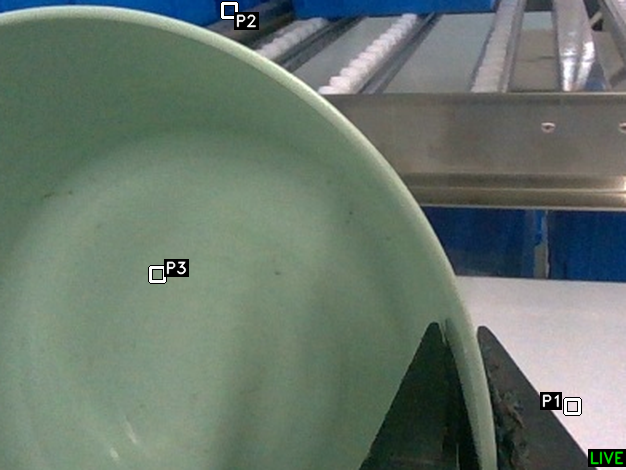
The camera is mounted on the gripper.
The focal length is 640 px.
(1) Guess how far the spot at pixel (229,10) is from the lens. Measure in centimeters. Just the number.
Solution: 98.1
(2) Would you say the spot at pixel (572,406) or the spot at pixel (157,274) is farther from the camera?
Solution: spot at pixel (572,406)
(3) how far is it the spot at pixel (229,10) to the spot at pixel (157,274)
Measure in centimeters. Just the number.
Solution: 91.9
